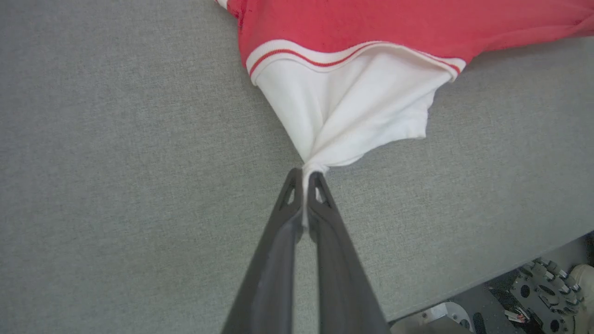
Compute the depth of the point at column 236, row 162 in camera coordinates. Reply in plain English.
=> Looks like 17.5 centimetres.
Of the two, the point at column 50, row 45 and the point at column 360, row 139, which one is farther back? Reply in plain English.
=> the point at column 50, row 45
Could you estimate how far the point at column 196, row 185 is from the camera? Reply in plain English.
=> Roughly 16.9 centimetres.
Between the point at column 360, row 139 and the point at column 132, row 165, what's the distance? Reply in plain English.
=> Roughly 16.3 centimetres.
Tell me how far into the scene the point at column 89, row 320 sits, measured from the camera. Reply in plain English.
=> It's 15.2 centimetres away.
